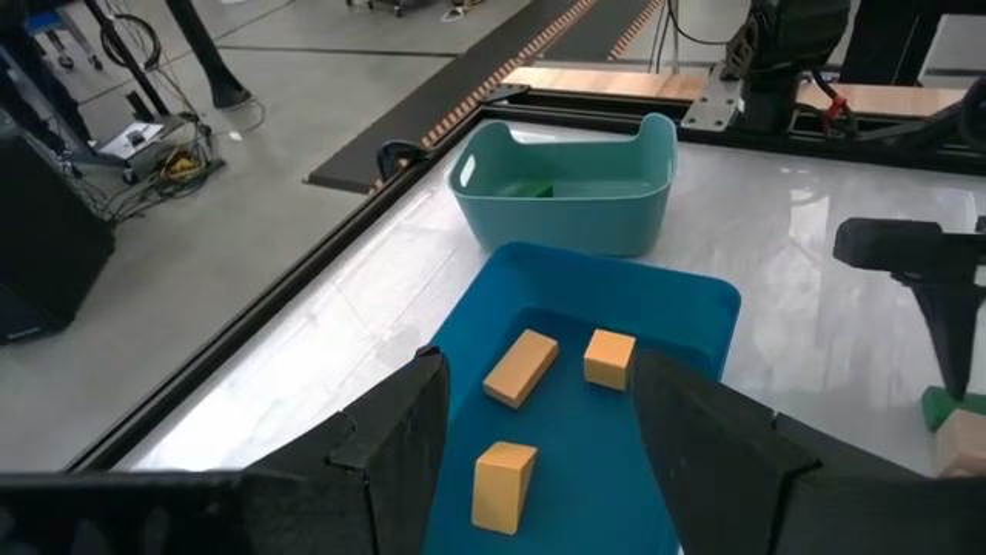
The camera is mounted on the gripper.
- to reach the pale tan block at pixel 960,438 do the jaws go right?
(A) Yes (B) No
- (A) Yes
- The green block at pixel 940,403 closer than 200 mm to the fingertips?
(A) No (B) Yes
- (A) No
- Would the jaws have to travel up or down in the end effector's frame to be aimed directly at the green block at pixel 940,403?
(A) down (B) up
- (A) down
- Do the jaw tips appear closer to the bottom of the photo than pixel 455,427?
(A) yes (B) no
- (B) no
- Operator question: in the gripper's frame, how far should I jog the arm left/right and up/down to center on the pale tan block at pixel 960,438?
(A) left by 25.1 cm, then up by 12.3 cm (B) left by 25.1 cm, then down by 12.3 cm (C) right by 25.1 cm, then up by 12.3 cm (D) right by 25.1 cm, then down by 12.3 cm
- (D) right by 25.1 cm, then down by 12.3 cm
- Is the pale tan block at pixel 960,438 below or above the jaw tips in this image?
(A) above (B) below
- (B) below
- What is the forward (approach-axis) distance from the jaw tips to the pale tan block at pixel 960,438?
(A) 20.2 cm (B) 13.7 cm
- (B) 13.7 cm
